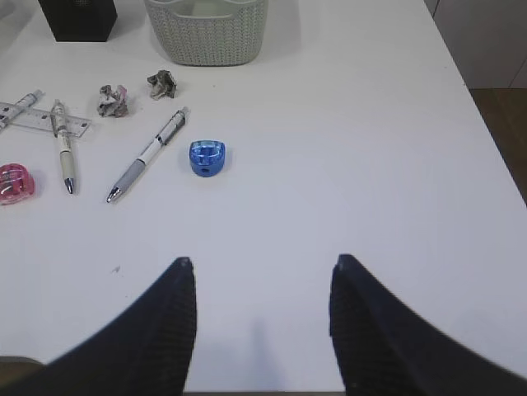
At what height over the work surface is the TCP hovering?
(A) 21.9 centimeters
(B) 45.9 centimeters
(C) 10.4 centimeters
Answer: (A) 21.9 centimeters
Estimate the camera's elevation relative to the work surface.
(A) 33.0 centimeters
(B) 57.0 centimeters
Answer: (A) 33.0 centimeters
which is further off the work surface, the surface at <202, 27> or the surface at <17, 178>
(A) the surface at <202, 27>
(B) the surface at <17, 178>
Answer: (A) the surface at <202, 27>
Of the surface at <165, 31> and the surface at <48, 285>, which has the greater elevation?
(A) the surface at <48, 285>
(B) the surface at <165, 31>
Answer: (B) the surface at <165, 31>
